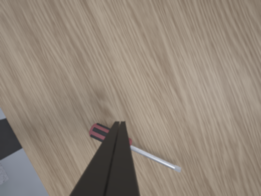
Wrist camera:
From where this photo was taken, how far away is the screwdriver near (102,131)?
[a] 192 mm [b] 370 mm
[a] 192 mm
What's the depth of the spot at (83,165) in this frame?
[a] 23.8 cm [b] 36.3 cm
[a] 23.8 cm
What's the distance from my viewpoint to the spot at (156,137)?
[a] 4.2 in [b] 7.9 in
[b] 7.9 in
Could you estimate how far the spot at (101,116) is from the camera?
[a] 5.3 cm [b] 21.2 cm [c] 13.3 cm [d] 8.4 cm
[b] 21.2 cm
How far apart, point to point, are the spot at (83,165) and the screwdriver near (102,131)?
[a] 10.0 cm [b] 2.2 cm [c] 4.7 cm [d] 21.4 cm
[a] 10.0 cm
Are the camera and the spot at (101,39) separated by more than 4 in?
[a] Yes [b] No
[a] Yes
